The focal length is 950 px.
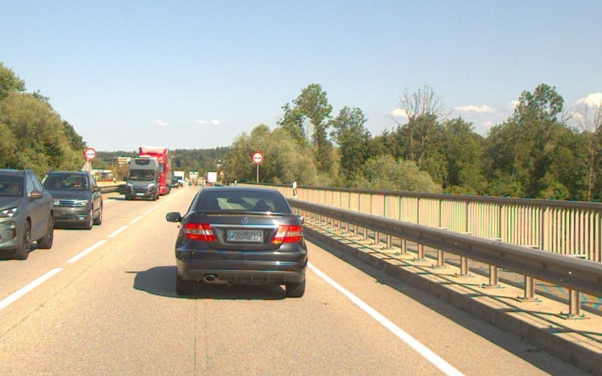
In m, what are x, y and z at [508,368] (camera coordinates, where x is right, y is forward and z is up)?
(1.75, 8.23, -1.46)

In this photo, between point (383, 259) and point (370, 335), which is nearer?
point (370, 335)

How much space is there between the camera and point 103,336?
9.23 meters

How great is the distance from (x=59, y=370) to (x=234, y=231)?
381 cm

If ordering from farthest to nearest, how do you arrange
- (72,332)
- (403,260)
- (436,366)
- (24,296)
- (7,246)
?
1. (403,260)
2. (7,246)
3. (24,296)
4. (72,332)
5. (436,366)

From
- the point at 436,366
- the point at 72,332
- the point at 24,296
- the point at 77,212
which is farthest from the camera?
the point at 77,212

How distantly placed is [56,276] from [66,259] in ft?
10.5

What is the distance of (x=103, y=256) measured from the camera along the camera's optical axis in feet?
61.9

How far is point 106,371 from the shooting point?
758cm

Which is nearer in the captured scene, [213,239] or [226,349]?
[226,349]

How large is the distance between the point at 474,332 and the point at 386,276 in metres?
5.96

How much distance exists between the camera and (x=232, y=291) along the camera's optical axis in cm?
1146

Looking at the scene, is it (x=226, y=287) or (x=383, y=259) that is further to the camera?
(x=383, y=259)

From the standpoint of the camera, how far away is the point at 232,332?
9.64 metres

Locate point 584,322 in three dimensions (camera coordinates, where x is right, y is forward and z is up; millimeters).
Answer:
(2817, 9769, -1282)

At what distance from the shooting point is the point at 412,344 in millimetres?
9245

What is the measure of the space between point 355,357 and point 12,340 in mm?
3226

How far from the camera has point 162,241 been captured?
79.6ft

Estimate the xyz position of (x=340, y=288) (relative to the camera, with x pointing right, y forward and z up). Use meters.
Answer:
(0.57, 14.00, -1.41)

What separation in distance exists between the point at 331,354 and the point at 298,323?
1702mm

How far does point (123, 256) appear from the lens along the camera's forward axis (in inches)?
751

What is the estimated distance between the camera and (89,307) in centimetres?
1123

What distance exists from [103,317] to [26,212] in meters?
6.91
